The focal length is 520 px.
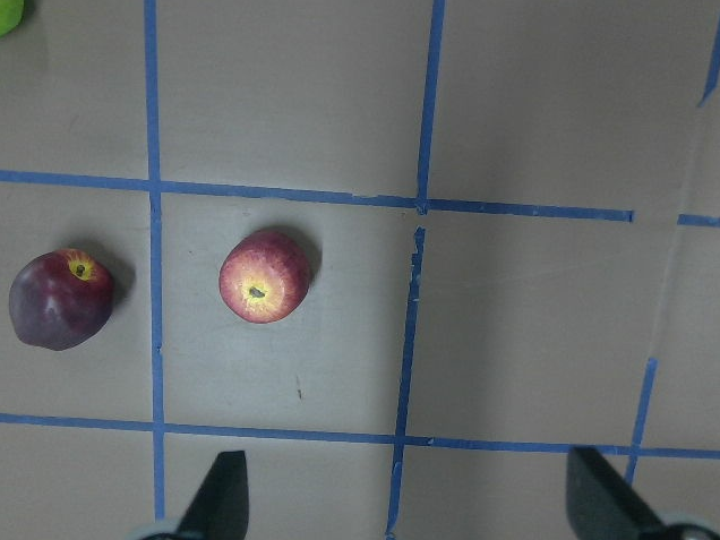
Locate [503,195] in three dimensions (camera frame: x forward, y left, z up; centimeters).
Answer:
(47.2, -12.9, 6.7)

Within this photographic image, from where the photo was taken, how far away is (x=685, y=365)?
509 millimetres

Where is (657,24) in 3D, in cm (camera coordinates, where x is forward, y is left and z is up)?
(44.0, -25.0, 20.7)

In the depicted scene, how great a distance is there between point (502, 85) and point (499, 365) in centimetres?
25.8

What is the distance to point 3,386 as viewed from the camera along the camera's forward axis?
0.51 m

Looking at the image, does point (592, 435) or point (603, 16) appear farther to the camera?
point (592, 435)

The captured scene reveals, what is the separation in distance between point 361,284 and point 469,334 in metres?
0.11

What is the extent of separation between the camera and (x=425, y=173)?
1.534 feet

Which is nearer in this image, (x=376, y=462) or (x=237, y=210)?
(x=237, y=210)

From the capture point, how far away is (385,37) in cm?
44.2

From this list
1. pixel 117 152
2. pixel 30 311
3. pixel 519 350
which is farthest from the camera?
pixel 519 350

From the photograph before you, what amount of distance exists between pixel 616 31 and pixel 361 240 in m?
0.28

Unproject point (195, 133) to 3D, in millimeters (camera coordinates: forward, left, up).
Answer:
(459, 143, 119)

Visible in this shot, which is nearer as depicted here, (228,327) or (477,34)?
(477,34)

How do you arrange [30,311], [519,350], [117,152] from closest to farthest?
1. [30,311]
2. [117,152]
3. [519,350]

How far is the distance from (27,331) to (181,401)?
0.15 m

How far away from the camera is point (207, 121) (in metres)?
0.46

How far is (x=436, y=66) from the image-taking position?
1.466 ft

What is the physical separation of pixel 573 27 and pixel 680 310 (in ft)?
0.92

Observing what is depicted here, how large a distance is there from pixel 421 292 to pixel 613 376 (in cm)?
20.8

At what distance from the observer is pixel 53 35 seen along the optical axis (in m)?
0.44

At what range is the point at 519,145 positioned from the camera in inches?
18.18

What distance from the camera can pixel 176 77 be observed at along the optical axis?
448 mm
